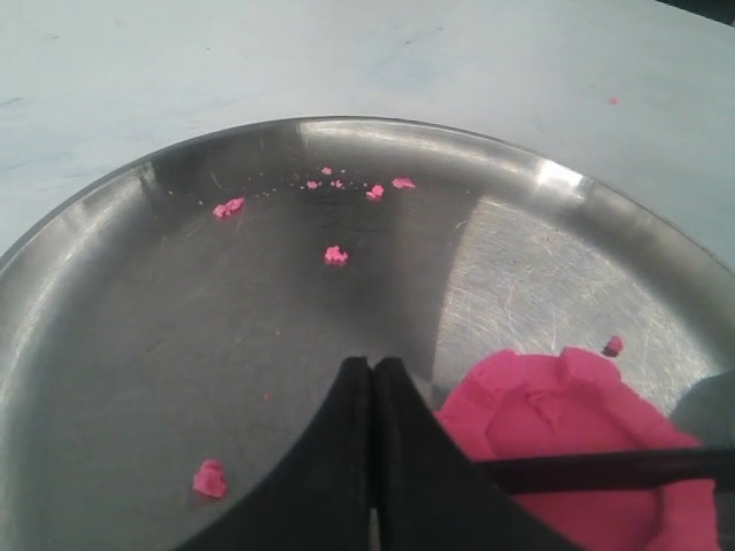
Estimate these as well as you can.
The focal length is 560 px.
> Are the camera and the pink dough at (562, 432) more than 10 in apart? True or false?
False.
> Find the real distance, not the image one, between the point at (693, 131) and the pink dough at (562, 432). (in inches) Tell me briefly.
Somewhere around 10.6 in.
> Which is the more distant of the point at (146, 532) and the point at (62, 170)? Answer in a sentence.
The farther one is the point at (62, 170).
> Judging from the image, how far is the point at (62, 170) from the point at (451, 379)? (in inches) Answer in a sentence.
It comes to 6.6 in.
> what is distance of the point at (368, 198) to the camera
(in inches) Tell me briefly.
About 9.3 in from the camera.
> Kindly provide the distance between the point at (673, 129) and the point at (368, 198). (in inches) Answer in a sentence.
I'd say 8.2 in.
> Please report the distance between the lens and the point at (517, 356). (in inches) Tell me briefly.
About 5.8 in.
